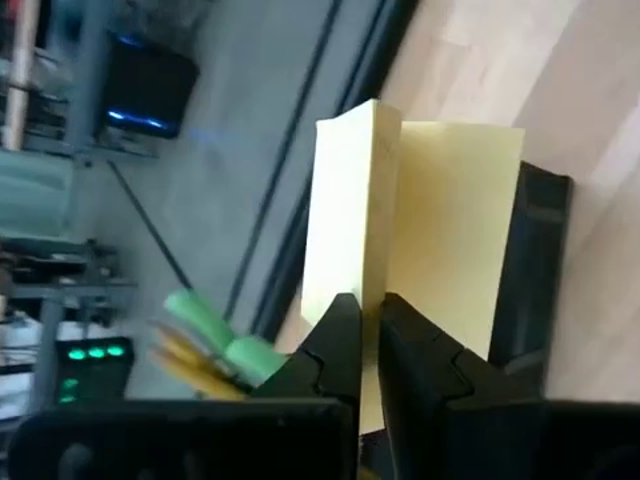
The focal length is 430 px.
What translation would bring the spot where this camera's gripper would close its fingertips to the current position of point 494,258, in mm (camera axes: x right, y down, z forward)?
(39, -15, 13)

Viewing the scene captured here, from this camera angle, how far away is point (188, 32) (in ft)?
9.42

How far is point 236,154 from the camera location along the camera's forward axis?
2235 millimetres

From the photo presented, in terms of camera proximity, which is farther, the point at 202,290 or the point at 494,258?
the point at 202,290

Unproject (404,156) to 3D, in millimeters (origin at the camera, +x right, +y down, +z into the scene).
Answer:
(22, -22, 113)

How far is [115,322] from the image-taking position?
11.338 feet

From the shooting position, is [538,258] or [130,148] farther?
[130,148]

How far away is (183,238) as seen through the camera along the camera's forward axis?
265.3 centimetres

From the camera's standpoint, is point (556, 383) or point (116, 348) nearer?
point (556, 383)

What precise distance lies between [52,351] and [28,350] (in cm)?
35.9

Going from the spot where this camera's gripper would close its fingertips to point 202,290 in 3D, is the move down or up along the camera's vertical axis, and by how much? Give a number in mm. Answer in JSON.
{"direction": "down", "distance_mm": 259}

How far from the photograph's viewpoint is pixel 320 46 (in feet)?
5.85

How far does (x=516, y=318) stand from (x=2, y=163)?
5228 millimetres

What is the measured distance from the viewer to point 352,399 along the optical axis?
0.198 feet

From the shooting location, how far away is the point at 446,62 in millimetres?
260

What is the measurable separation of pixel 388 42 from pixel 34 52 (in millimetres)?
2995

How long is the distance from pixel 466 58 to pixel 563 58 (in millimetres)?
56

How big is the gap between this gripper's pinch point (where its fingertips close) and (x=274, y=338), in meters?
0.27

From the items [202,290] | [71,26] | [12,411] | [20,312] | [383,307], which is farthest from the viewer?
[12,411]

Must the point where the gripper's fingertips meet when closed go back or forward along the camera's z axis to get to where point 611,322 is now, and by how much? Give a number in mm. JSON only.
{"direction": "forward", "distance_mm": 76}

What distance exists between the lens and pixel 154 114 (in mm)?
2703

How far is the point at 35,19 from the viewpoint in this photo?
94.40 inches

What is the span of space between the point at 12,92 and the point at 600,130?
9.919 feet

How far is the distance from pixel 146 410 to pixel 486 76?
9.97 inches

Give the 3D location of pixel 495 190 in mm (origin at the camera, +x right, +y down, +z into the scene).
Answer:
(49, -14, 120)

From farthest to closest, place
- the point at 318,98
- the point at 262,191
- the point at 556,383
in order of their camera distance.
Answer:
the point at 262,191 > the point at 318,98 > the point at 556,383

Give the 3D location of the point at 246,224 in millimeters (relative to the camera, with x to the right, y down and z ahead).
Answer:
(-359, -74, 2103)
